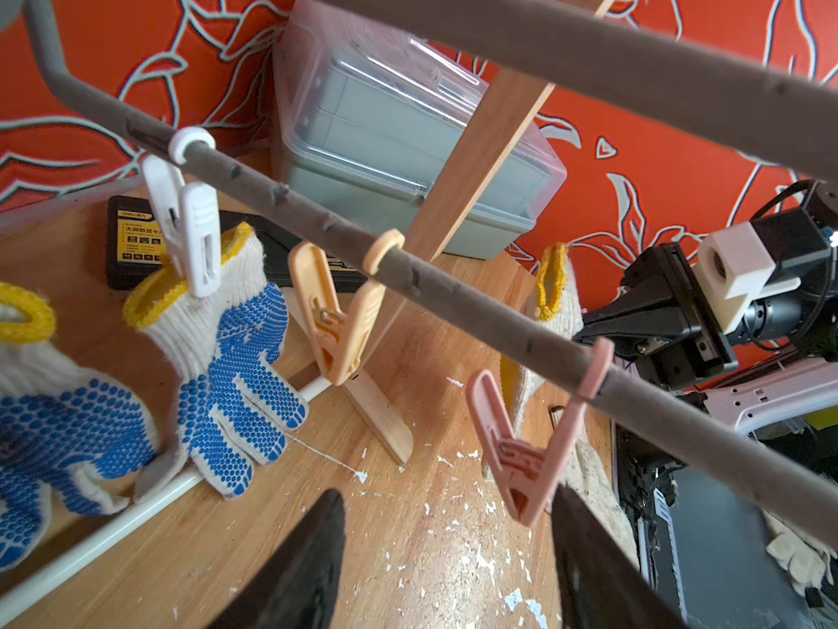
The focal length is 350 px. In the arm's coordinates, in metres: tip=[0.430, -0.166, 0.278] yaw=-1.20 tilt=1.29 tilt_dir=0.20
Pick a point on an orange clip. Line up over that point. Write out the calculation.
Orange clip: at (335, 326)
Spot straight below the gripper: (266, 609)
Offset right in the image ≈ -0.036 m (measured parallel to the ground, though from here the point appears right of the landing spot)
Offset up in the image ≈ 0.063 m
Image right, in the arm's axes = (cos(yaw), sin(yaw)) = (cos(-1.20), sin(-1.20)) = (0.362, -0.932)
Image up, in the arm's axes = (-sin(yaw), cos(yaw)) = (0.932, 0.362)
Move = offset right * image right + offset up * image up = -0.036 * (0.362, -0.932) + 0.063 * (0.932, 0.362) = (0.046, 0.056) m
New position = tip + move = (0.430, -0.166) + (0.046, 0.056) = (0.476, -0.110) m
Length of the move = sqrt(0.046^2 + 0.056^2) = 0.072 m
Lined up to begin with (within 0.02 m)? 0.072 >= 0.02, so no
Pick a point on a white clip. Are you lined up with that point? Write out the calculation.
White clip: at (189, 239)
Spot straight below the gripper: (266, 609)
Offset right in the image ≈ -0.098 m
Offset up in the image ≈ 0.085 m
Image right, in the arm's axes = (cos(yaw), sin(yaw)) = (cos(-1.20), sin(-1.20)) = (0.362, -0.932)
Image up, in the arm's axes = (-sin(yaw), cos(yaw)) = (0.932, 0.362)
Move = offset right * image right + offset up * image up = -0.098 * (0.362, -0.932) + 0.085 * (0.932, 0.362) = (0.044, 0.122) m
New position = tip + move = (0.430, -0.166) + (0.044, 0.122) = (0.474, -0.044) m
Length of the move = sqrt(0.044^2 + 0.122^2) = 0.130 m
Lined up (within 0.02 m)? 0.130 >= 0.02, so no
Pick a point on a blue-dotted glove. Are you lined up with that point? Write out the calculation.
Blue-dotted glove: at (231, 370)
Spot straight below the gripper: (266, 609)
Offset right in the image ≈ -0.077 m
Offset up in the image ≈ 0.111 m
Image right, in the arm's axes = (cos(yaw), sin(yaw)) = (cos(-1.20), sin(-1.20)) = (0.362, -0.932)
Image up, in the arm's axes = (-sin(yaw), cos(yaw)) = (0.932, 0.362)
Move = offset right * image right + offset up * image up = -0.077 * (0.362, -0.932) + 0.111 * (0.932, 0.362) = (0.076, 0.112) m
New position = tip + move = (0.430, -0.166) + (0.076, 0.112) = (0.506, -0.054) m
Length of the move = sqrt(0.076^2 + 0.112^2) = 0.135 m
Lined up (within 0.02 m)? 0.135 >= 0.02, so no
